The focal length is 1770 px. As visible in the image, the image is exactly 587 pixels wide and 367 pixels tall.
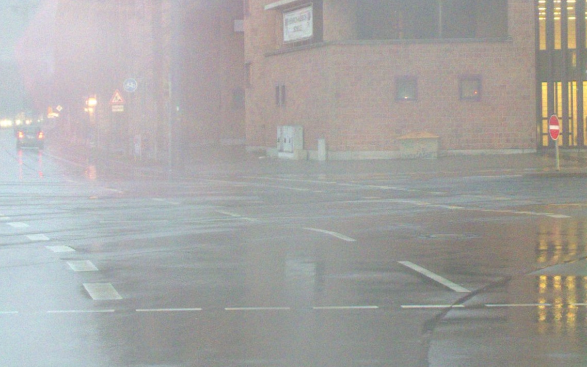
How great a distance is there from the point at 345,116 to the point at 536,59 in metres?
7.47

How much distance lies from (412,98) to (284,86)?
11773mm

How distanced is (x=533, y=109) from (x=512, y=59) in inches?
80.0

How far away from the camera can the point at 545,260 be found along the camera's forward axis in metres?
66.3

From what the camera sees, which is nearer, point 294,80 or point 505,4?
point 505,4

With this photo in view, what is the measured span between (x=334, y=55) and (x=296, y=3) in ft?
24.5

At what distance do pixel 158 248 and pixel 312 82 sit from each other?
12.0 m

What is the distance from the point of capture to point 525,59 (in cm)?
6607

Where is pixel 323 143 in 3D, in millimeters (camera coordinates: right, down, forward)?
(1212, -1568, 70496)

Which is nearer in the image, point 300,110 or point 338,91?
point 338,91

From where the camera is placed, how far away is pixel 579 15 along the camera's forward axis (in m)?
66.0

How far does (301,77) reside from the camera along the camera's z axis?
74.6 metres

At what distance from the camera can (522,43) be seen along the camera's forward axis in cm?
6606

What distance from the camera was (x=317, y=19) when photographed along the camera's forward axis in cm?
7179

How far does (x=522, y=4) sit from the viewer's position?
67.7 m

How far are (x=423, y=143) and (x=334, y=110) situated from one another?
5.01 m

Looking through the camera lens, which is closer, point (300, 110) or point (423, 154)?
point (423, 154)

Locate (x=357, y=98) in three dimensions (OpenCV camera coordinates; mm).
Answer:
(2408, -3163, 66703)

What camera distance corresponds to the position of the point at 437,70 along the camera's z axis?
6638 cm

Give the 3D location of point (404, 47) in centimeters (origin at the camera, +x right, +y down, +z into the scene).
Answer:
(418, -507, 6645)

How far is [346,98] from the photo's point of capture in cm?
6672
